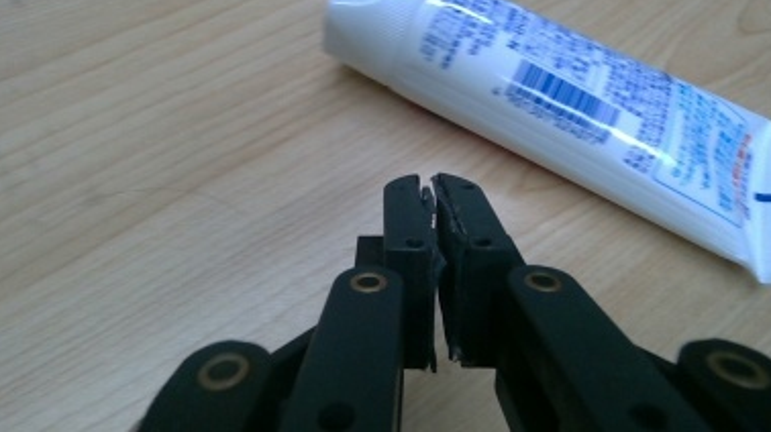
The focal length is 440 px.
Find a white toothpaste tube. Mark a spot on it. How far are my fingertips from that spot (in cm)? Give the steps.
Where the fingertips would meet: at (421, 195), depth ~ 11.2 cm
White toothpaste tube: at (653, 141), depth ~ 12.8 cm
Forward = object depth - fingertip depth = 12.8 - 11.2 = 1.6 cm
Right of the fingertips ~ 6.9 cm
Down from the fingertips ~ -1.5 cm
Straight-line distance = sqrt(forward**2 + right**2 + down**2) = sqrt(1.6**2 + 6.9**2 + (-1.5)**2) = 7.2 cm
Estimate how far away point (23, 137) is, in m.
0.14
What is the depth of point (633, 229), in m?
0.14
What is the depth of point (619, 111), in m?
0.13
